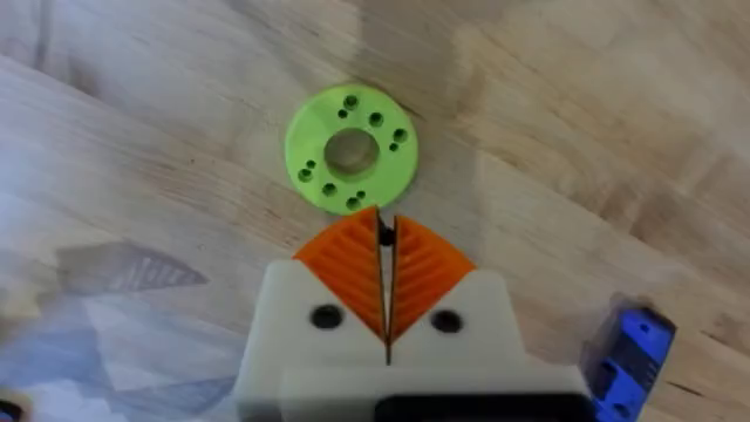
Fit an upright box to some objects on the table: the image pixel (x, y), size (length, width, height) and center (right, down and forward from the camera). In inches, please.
1. green plastic ring: [335, 109], [3.4, 3.3, 0.8], [-0.6, -1.7, 11.4] in

